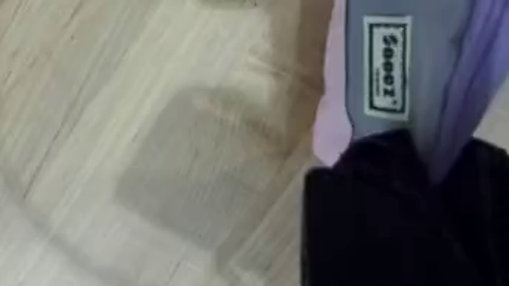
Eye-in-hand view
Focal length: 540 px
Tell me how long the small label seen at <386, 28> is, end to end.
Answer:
0.03 meters.
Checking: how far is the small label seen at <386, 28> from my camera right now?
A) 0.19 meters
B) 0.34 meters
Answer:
A
